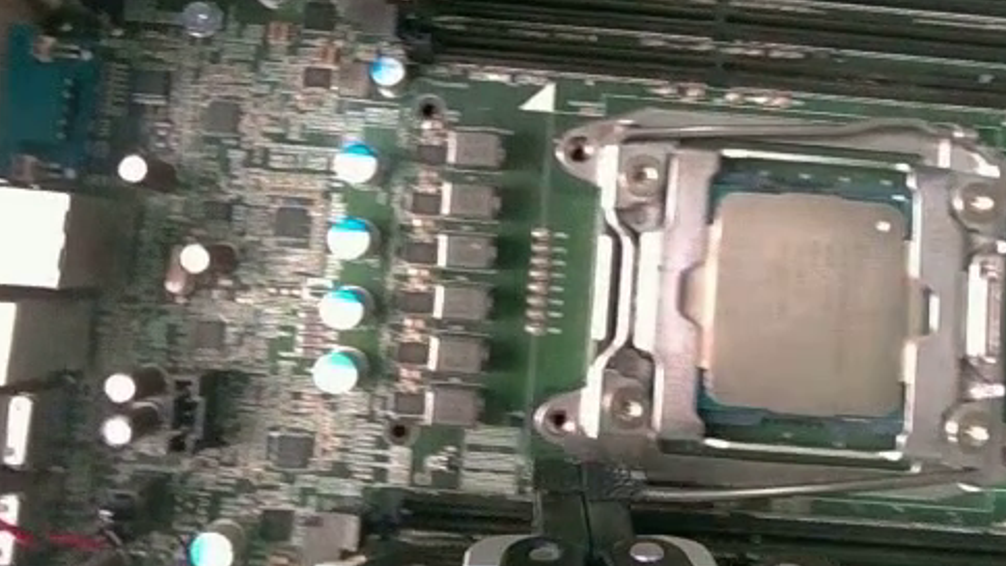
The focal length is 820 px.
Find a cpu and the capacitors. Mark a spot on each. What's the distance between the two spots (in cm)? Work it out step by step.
Cpu: pixel (805, 303), depth: about 16.5 cm
Capacitors: pixel (349, 231), depth: about 16.3 cm
Gap across the image: about 9.2 cm
Depth gap = 16.5 - 16.3 = 0.2 cm
Straight-line distance = sqrt(gap across the image^2 + depth gap^2) = sqrt(9.2^2 + 0.2^2) = 9.2 cm
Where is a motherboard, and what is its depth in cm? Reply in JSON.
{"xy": [239, 295], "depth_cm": 17.0}
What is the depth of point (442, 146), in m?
0.173
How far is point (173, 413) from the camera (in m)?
0.157
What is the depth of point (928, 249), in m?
0.167
